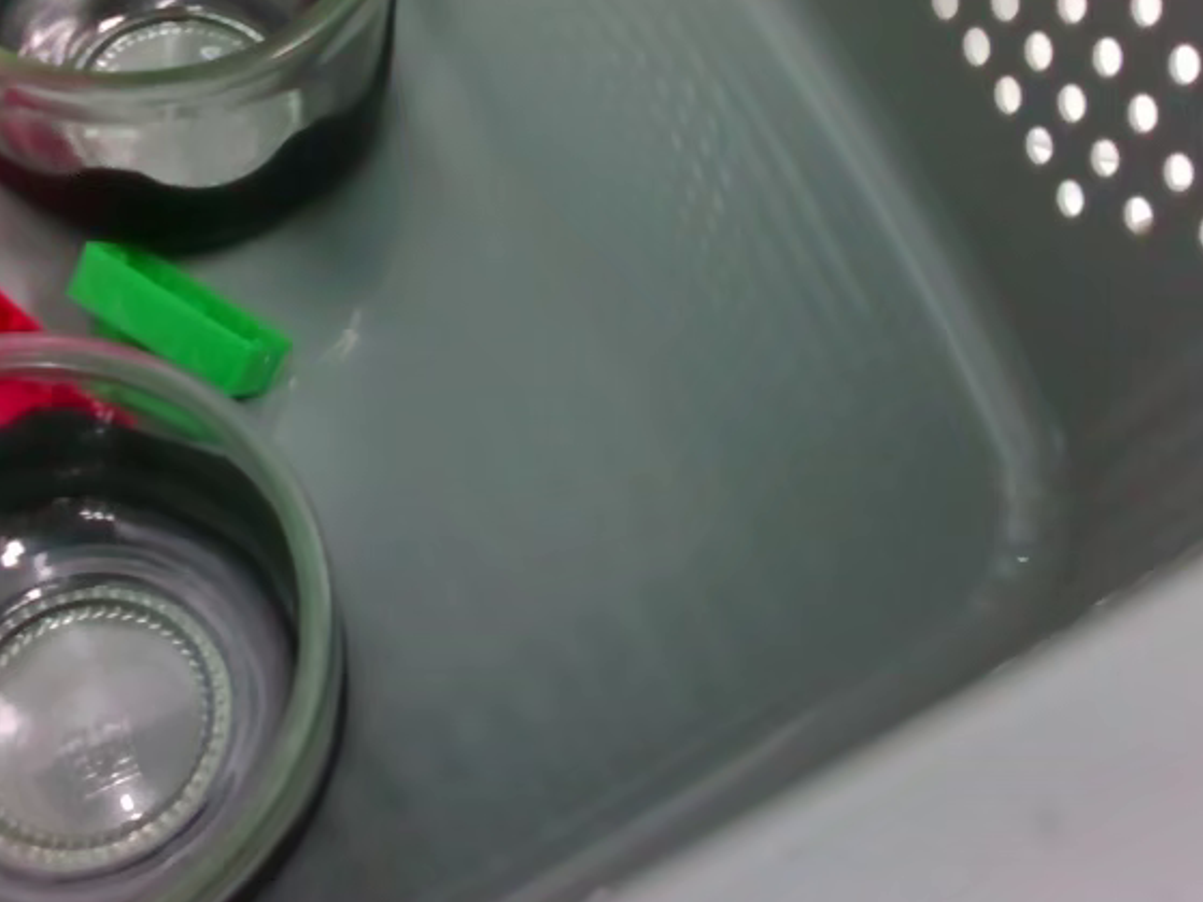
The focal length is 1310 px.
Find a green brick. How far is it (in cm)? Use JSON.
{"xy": [181, 319], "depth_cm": 20.0}
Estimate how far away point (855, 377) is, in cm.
22.3
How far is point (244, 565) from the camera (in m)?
0.186
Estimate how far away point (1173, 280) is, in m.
0.192
